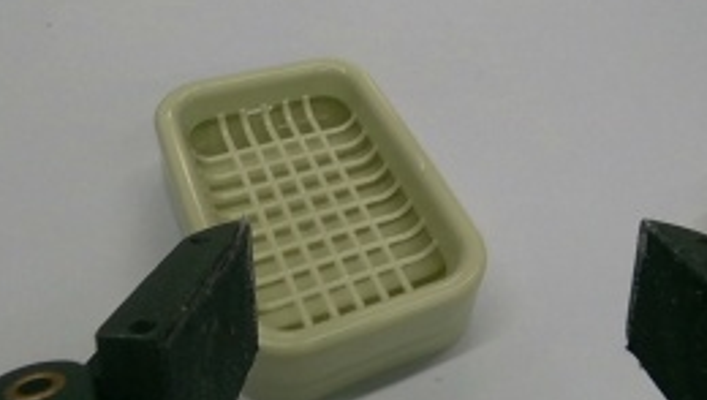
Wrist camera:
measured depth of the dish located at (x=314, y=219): 0.21 meters
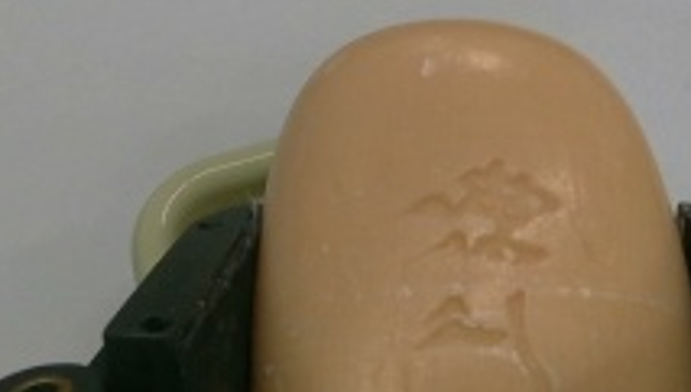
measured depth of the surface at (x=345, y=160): 0.09 meters
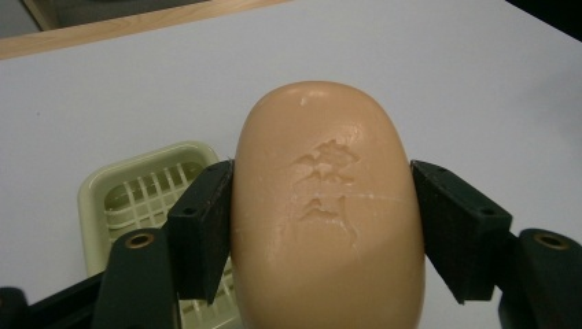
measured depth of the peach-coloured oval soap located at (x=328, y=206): 0.08 meters
